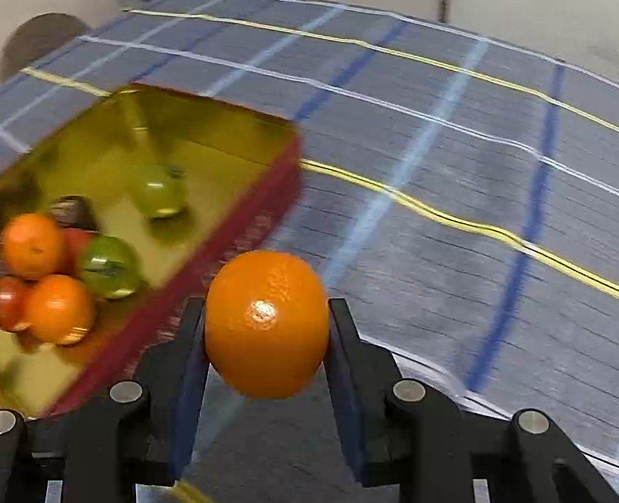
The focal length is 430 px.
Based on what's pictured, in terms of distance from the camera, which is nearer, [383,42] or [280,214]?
[280,214]

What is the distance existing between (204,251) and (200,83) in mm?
265

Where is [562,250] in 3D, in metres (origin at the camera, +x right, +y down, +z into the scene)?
(0.168, 0.004, 0.246)

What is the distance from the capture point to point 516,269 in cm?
23.9

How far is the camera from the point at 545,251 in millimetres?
246

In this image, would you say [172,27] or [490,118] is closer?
[490,118]

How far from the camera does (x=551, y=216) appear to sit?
265mm

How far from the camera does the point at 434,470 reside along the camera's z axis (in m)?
0.062

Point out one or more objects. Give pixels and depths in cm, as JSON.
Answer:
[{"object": "blue-grey checked tablecloth", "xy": [544, 216], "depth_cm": 26.5}]

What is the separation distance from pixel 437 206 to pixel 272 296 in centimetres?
20.2

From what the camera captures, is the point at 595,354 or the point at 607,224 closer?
the point at 595,354

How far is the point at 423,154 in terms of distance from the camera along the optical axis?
0.311 m

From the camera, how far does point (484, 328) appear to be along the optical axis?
216 mm

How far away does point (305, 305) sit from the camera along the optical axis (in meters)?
0.103

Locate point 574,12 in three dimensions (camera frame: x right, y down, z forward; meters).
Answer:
(0.517, -0.422, 0.588)

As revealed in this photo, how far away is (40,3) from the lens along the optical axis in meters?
1.226

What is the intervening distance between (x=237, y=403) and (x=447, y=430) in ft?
0.478

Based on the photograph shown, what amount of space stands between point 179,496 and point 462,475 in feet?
0.506
